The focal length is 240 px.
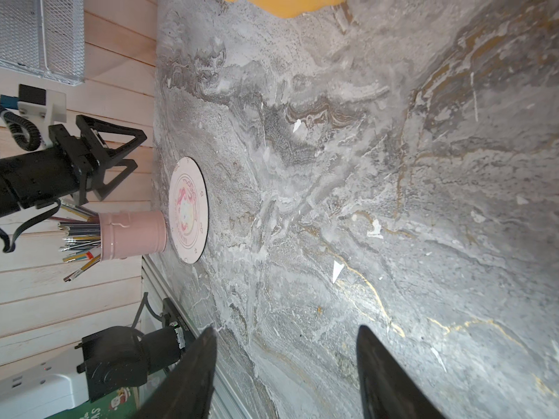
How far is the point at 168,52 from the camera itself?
19.32 inches

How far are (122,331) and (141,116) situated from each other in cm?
45.4

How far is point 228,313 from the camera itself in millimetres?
347

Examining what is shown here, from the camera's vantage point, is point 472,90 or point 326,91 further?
point 326,91

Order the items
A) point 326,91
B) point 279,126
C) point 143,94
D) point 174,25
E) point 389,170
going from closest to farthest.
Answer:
point 389,170
point 326,91
point 279,126
point 174,25
point 143,94

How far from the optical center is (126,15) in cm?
52.3

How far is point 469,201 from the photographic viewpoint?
131mm

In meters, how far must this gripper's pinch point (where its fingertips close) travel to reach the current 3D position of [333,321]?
0.128

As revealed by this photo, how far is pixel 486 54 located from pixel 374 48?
0.072 m

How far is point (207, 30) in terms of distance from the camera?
14.30 inches

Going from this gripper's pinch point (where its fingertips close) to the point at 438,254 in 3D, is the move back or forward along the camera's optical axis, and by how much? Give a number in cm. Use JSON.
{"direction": "forward", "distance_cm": 4.8}

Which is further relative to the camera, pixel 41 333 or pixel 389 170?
pixel 41 333

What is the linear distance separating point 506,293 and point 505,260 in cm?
1.7

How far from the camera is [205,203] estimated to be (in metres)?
0.382

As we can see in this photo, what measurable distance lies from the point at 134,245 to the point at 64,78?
311mm

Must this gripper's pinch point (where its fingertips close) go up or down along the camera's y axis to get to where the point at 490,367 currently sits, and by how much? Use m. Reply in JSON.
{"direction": "down", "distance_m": 0.034}

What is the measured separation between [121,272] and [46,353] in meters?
0.224

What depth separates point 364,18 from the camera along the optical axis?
0.569 feet

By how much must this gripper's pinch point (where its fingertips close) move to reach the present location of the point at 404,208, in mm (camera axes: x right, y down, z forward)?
(82, -50, 63)

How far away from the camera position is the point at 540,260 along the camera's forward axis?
11.1 cm

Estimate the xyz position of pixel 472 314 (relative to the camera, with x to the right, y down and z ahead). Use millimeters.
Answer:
(114, 57, 133)

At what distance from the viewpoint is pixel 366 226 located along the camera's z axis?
0.592 feet

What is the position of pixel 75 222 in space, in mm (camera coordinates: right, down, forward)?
(-358, 22, 431)

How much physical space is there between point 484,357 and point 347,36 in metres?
0.226

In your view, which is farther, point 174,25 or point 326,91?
point 174,25

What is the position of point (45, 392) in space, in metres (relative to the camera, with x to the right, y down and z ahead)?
(-0.291, 0.215, 0.309)

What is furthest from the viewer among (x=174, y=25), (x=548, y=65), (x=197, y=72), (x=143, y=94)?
(x=143, y=94)
